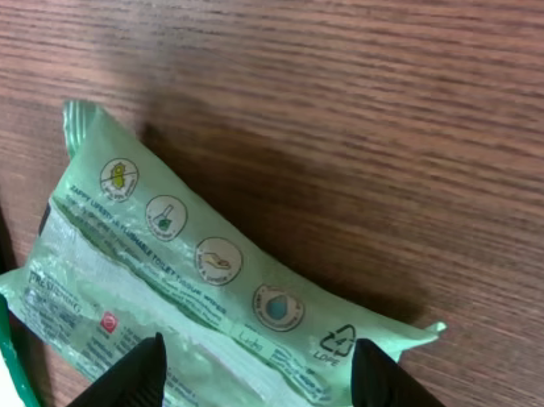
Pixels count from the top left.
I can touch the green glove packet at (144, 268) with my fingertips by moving 3 cm left, 1 cm up and 3 cm forward.
